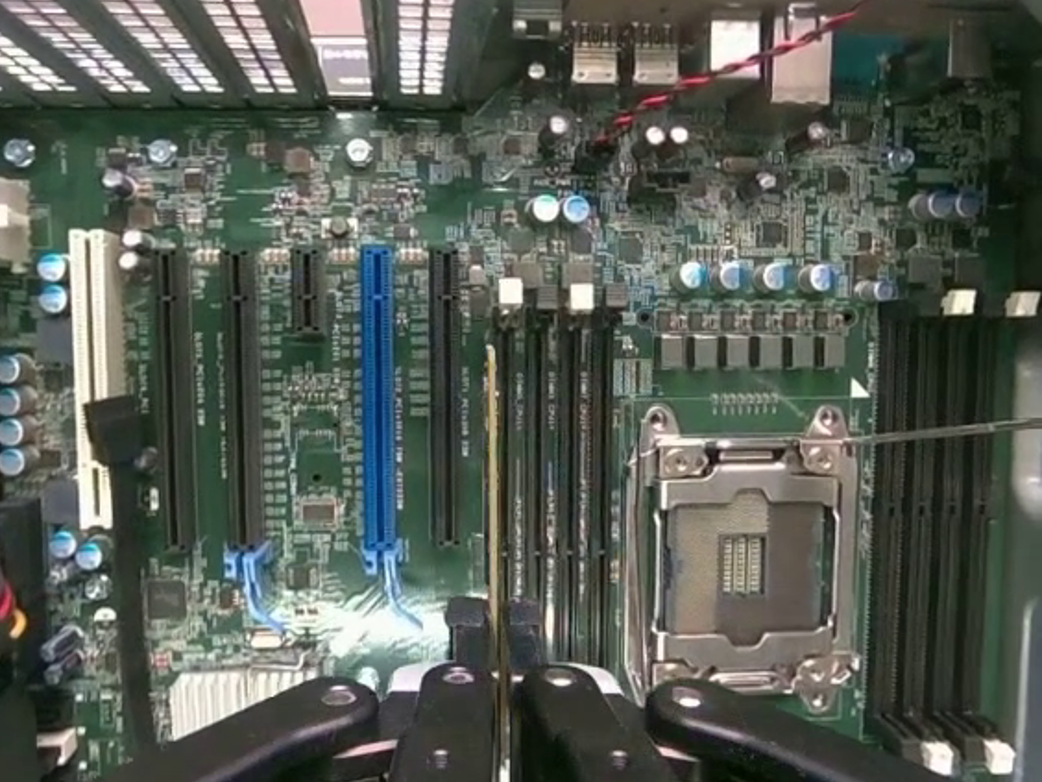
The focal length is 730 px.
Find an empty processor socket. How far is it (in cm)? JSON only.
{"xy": [743, 555], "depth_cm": 23.3}
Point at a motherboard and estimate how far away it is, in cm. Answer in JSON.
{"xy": [322, 206], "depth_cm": 22.1}
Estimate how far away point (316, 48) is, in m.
0.177
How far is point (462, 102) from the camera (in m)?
0.217
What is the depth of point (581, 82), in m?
0.208
